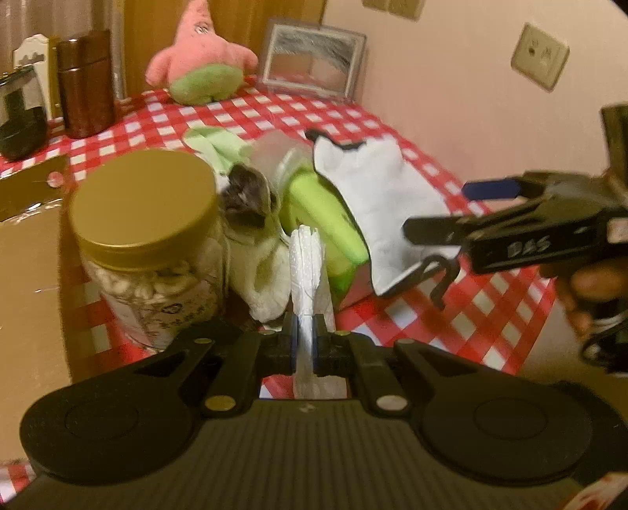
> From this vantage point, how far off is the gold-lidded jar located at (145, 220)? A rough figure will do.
About 13 centimeters
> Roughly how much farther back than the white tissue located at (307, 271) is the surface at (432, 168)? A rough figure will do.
About 34 centimeters
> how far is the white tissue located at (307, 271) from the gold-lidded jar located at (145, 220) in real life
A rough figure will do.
About 9 centimeters
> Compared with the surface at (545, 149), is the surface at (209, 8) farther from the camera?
Yes
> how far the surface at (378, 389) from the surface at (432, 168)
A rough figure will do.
About 51 centimeters
